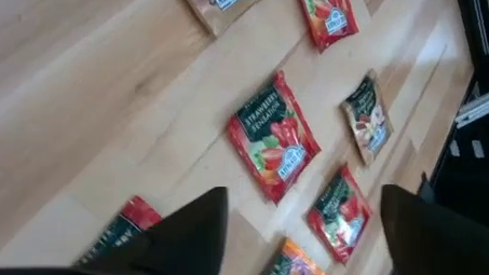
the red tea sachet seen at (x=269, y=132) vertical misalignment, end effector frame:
0.8 inches down
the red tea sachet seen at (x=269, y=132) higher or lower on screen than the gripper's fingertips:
Higher
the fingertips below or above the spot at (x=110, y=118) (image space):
Below
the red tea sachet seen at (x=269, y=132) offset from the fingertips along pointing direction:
5.4 inches
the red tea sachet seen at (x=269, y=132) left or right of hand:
Left
